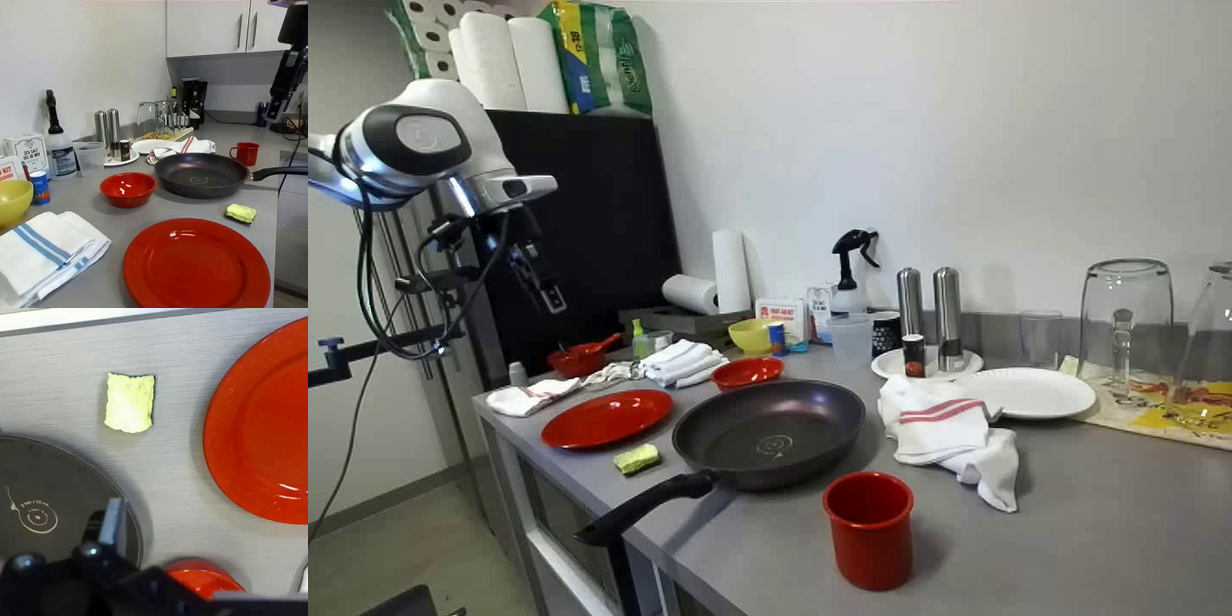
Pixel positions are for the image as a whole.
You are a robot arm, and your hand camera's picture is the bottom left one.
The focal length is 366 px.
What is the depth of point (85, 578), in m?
0.109
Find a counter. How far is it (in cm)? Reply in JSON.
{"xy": [174, 451], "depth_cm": 46.0}
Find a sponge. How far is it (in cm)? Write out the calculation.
Location: (129, 402)
Opposite edges: (127, 432), (131, 376)
Size in pixels = sqrt((131 - 127)^2 + (432 - 376)^2) = 56 px
Real size: about 6.5 cm
Depth = focal length * real size / size in pixels = 366 * 6.5 / 56 = 42.5 cm
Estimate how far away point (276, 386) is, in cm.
40.1
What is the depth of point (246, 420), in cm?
42.0
